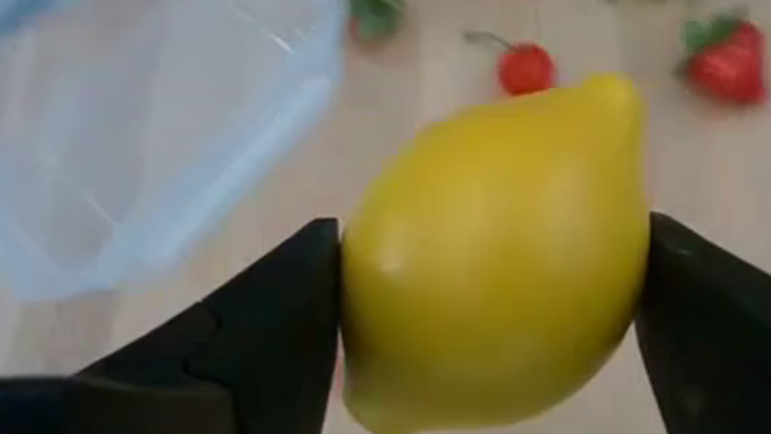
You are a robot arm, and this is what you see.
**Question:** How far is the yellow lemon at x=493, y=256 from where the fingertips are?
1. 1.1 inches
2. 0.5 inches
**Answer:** 1

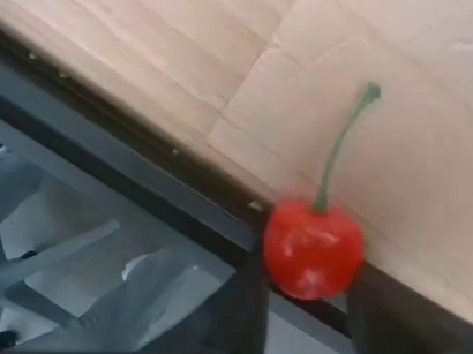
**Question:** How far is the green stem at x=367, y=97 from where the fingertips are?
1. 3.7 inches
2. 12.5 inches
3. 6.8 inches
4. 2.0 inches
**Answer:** 4

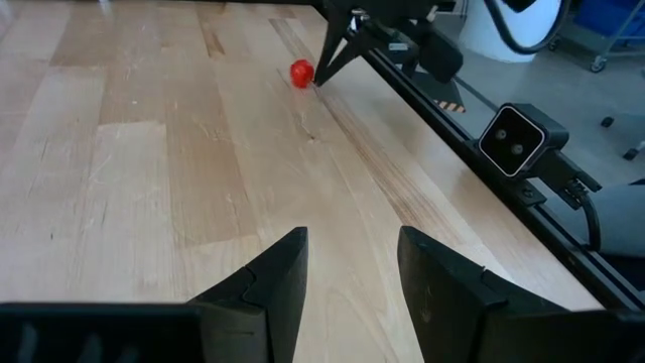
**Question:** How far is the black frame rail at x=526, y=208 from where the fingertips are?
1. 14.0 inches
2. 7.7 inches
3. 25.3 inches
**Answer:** 2

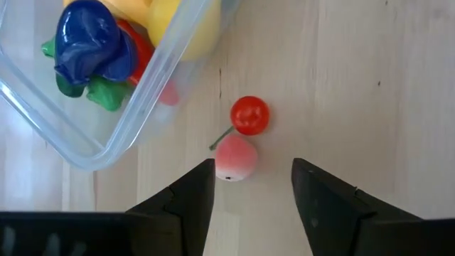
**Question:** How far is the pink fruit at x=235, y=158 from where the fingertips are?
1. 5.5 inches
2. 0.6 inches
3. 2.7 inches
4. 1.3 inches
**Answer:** 4

